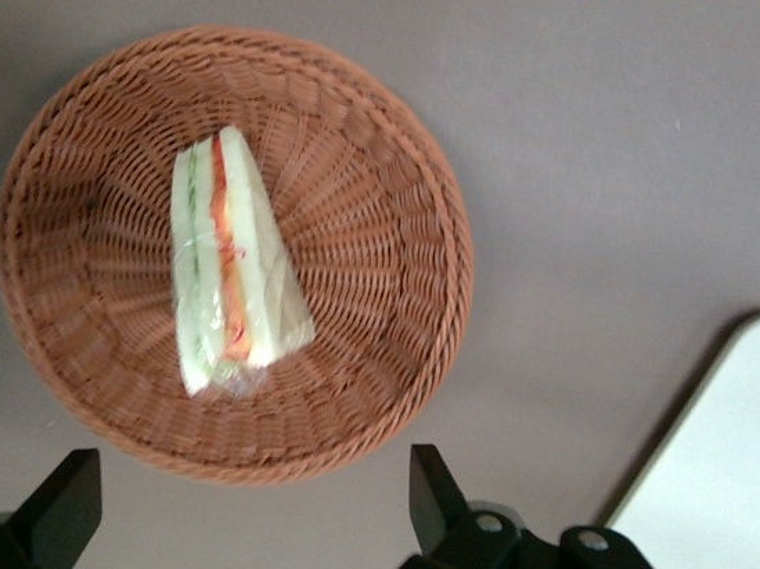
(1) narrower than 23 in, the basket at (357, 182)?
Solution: yes
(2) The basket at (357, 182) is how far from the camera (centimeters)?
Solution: ~35.0 cm
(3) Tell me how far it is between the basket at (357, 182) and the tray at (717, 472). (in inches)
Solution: ~14.3 in
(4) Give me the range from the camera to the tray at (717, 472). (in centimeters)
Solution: ~41.6 cm
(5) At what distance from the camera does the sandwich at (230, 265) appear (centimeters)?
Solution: ~27.8 cm
